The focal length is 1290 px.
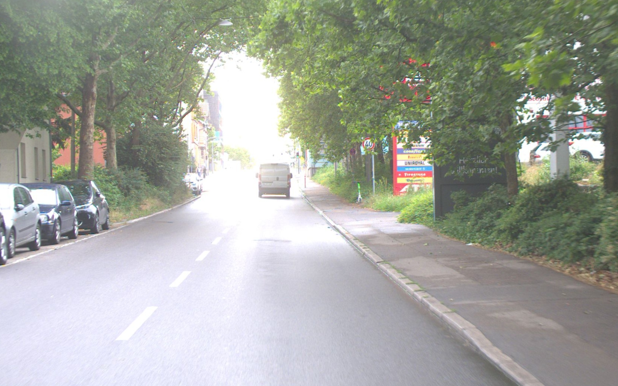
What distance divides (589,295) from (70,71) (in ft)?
84.8

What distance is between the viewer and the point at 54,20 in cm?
3856

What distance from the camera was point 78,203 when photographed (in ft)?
104

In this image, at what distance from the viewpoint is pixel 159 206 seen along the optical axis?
5186 centimetres

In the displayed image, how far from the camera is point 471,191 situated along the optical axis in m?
34.5

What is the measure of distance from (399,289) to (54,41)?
2315 cm

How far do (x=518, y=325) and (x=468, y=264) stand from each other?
8551 mm

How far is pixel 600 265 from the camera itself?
60.6ft

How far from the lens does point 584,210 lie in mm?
22664

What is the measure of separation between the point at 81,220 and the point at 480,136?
10.4 meters

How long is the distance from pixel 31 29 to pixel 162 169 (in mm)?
21051

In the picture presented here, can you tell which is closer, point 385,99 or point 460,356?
point 460,356

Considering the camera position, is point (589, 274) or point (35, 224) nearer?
point (589, 274)

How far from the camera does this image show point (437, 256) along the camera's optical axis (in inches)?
926

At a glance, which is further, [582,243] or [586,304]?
[582,243]

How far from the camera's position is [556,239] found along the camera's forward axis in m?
21.3

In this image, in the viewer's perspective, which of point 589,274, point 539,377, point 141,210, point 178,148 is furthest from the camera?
point 178,148

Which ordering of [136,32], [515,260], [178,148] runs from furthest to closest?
[178,148] → [136,32] → [515,260]

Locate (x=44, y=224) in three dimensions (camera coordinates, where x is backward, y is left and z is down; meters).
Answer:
(-27.23, 5.60, 0.66)

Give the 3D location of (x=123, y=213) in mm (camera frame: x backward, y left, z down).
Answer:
(-43186, 6207, 696)

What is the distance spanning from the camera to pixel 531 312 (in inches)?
549

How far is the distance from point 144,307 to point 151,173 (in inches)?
1423

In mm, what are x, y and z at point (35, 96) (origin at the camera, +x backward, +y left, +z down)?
(-42293, 8969, -3168)
